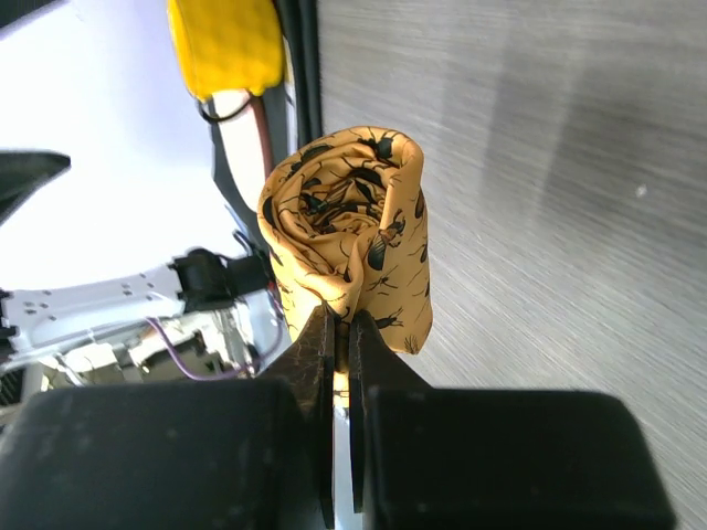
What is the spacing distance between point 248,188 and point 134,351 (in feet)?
2.016

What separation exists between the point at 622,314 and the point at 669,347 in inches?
0.78

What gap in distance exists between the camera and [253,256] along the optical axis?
2.224 feet

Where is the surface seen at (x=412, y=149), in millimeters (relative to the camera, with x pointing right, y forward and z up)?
(19, 144, 38)

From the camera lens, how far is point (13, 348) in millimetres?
491

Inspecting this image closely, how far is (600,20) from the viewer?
5.90 inches

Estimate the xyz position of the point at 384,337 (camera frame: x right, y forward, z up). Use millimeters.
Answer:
(10, 152, -26)

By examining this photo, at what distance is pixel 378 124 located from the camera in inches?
11.67

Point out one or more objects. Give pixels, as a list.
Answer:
- tie (354, 243)

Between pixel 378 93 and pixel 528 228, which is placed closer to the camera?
pixel 528 228

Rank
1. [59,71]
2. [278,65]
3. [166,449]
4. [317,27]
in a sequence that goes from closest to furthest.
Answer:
[166,449]
[317,27]
[278,65]
[59,71]

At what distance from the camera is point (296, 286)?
0.466ft

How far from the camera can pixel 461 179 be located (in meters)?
0.238

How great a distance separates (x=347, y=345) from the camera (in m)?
0.133

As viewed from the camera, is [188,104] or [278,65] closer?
[278,65]

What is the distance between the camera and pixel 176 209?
862 mm

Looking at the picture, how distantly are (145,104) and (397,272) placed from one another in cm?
75.3

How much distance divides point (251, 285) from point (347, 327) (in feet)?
1.818
